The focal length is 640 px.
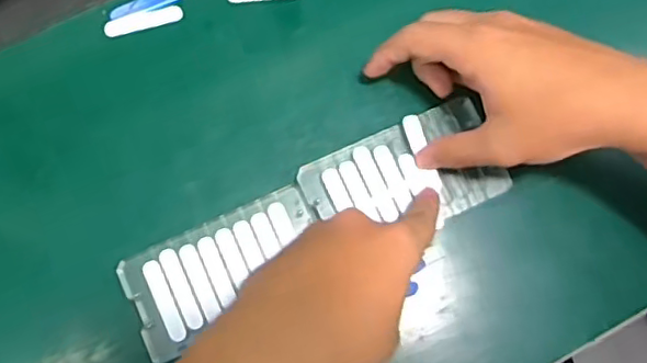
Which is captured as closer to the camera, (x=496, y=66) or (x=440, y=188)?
(x=496, y=66)

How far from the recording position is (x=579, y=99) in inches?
13.12

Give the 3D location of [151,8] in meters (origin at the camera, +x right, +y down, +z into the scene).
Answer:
(-0.115, -0.116, 0.434)

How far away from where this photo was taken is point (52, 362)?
39.4 cm

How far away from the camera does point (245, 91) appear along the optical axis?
42.6 cm

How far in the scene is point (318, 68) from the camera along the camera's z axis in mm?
430

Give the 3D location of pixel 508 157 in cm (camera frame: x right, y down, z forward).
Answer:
(10.3, -1.3, 35.9)

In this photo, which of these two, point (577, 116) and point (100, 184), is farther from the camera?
point (100, 184)

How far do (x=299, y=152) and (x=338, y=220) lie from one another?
0.107 meters

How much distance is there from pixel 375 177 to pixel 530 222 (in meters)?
0.107

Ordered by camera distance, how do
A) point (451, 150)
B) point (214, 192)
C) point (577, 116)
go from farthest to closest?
1. point (214, 192)
2. point (451, 150)
3. point (577, 116)

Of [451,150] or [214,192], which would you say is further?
[214,192]

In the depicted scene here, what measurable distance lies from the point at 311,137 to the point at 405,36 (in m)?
0.090

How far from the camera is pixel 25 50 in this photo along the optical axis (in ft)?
1.429

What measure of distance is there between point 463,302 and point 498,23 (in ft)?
0.572

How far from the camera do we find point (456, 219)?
1.355 ft

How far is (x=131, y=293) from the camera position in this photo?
0.390 meters

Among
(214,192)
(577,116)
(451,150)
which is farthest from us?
(214,192)

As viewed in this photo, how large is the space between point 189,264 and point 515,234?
0.687ft

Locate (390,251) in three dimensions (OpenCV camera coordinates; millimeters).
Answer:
(32, 33, 305)

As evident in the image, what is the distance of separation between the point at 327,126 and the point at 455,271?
0.126 m

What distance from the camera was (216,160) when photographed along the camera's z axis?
0.419 m

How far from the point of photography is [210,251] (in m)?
0.395
